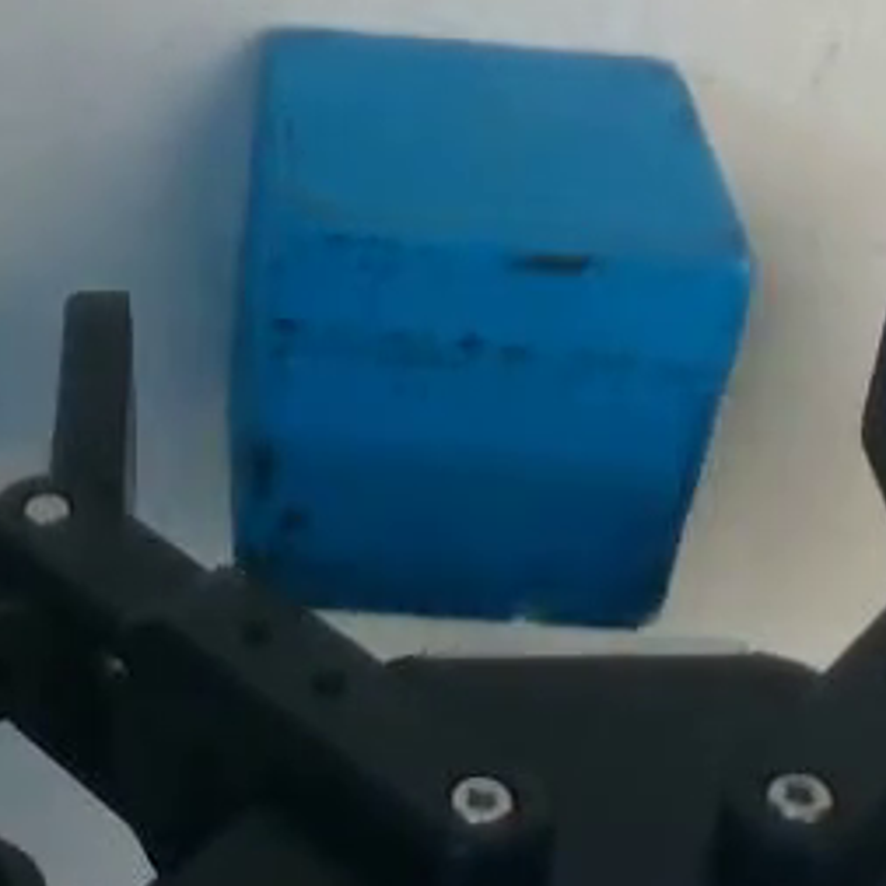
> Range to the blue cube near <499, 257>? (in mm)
I'd estimate 211 millimetres.
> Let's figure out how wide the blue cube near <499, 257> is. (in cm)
Best guess: 5.0 centimetres.
